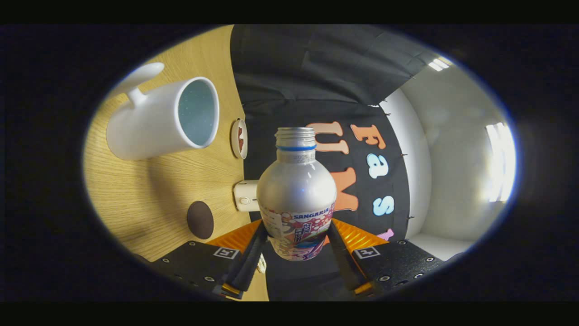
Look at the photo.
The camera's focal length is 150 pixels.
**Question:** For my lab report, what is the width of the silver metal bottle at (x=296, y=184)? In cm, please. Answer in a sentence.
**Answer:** I'd say 6.1 cm.

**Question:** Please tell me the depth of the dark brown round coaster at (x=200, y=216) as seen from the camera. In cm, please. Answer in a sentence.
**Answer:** The camera is 22.3 cm from the dark brown round coaster at (x=200, y=216).

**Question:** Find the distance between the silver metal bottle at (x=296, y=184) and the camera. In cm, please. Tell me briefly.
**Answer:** 9.8 cm from the camera.

